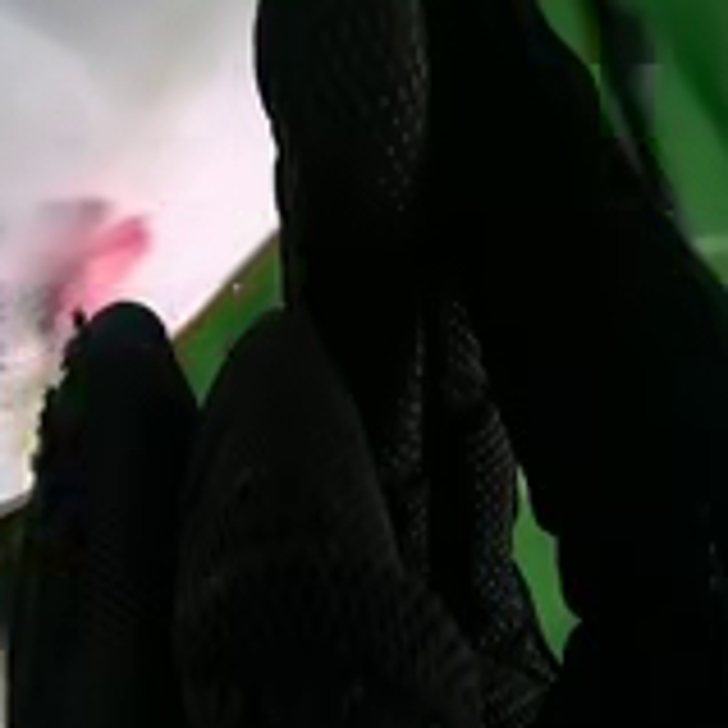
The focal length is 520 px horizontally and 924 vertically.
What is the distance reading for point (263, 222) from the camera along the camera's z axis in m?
0.324

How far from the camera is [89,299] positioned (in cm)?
20.6

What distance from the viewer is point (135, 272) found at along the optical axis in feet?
0.744

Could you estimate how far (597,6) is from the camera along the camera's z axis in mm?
406

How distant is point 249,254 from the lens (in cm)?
34.8

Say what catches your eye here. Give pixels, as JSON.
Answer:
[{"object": "pink flower", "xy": [98, 263]}]
